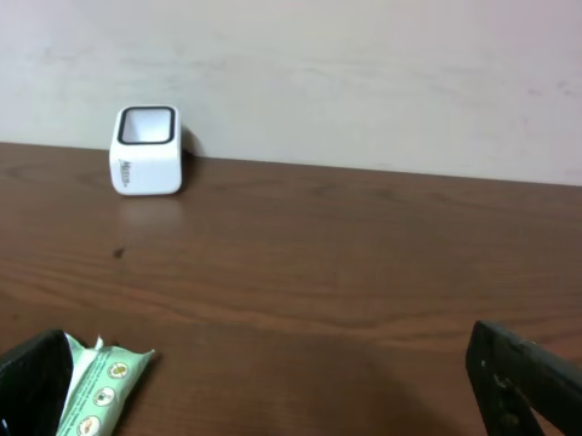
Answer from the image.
What's the distance from my viewpoint to point column 295, row 274 (m)?
~0.379 metres

am i right that the scanner near column 146, row 149 is further from camera than the mint-green packet near column 102, row 386
yep

Give me the range from the camera to point column 136, row 217. Answer in m.
~0.450 metres

